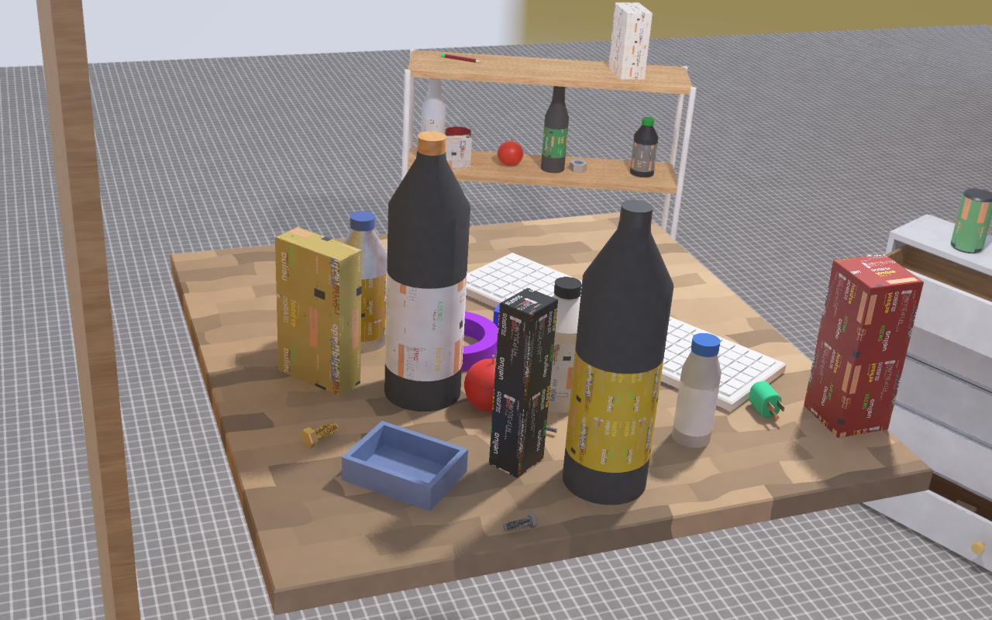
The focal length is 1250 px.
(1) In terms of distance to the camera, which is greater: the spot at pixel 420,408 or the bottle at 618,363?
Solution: spot at pixel 420,408
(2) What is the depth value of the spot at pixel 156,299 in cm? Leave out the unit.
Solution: 355
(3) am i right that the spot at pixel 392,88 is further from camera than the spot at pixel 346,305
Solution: yes
